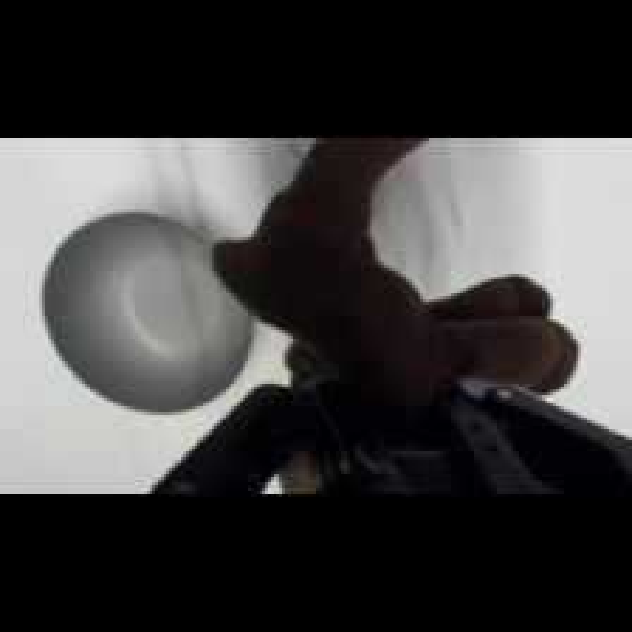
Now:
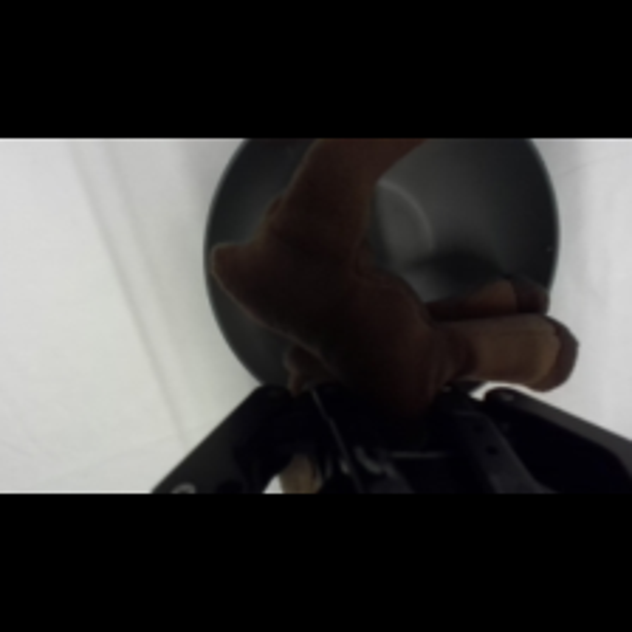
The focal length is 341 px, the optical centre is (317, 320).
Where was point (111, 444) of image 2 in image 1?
[14, 417]
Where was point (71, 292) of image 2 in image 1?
out of view
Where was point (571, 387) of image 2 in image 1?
hidden
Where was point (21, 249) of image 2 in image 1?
out of view
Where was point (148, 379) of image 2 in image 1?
[39, 374]
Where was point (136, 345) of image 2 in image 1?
[30, 350]
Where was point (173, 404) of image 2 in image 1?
[57, 392]
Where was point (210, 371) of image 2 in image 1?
hidden
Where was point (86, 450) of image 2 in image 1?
out of view
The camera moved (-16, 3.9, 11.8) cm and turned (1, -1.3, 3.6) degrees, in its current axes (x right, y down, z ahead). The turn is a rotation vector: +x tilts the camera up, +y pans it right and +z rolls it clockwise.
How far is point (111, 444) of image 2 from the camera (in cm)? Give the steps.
Same point in image 1: (14, 417)
Lens distortion: small
Without the rotation = (14, 417) rotated by (-1, 1.3, -3.6) degrees = (33, 440)
Parallax in x = 33 - 111 = -78 px
Pixels from centre = 33 - 317 = -284 px
Depth = (focal length · move right - pixels from centre · move ahead) / parallax = (341 · (-16) - (-284) · 11.8) / (-78) = (-5456 - (-3351.2)) / (-78) = -2104.8 / (-78) = 27.0 cm
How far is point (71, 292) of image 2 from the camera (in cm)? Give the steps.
Same point in image 1: out of view, so can't triangulate
Depth ≈ 23.5 cm
